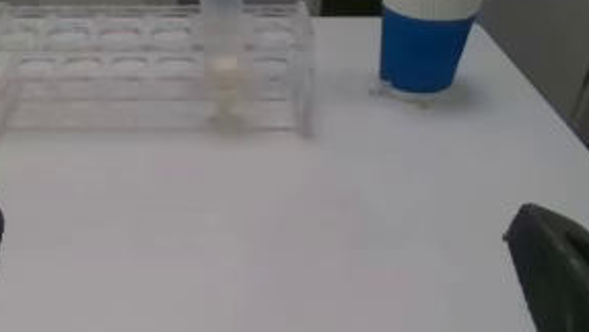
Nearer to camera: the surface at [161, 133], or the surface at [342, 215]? The surface at [342, 215].
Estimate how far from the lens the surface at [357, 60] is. 0.628 m.
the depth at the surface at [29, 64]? 0.497 m.
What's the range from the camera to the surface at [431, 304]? 0.363 m.
